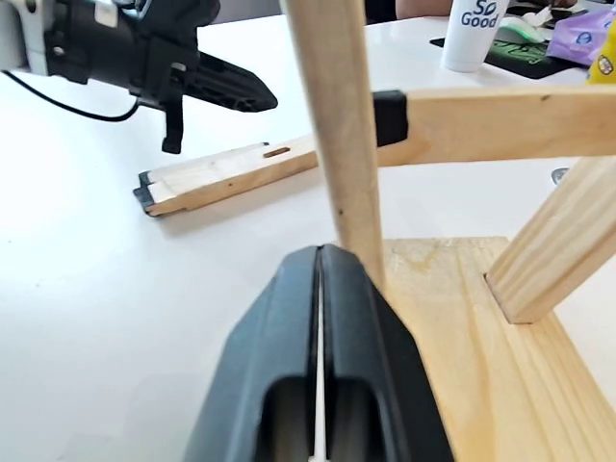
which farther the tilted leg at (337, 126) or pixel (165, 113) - pixel (165, 113)
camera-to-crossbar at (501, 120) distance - 11 centimeters
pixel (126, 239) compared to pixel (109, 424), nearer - pixel (109, 424)
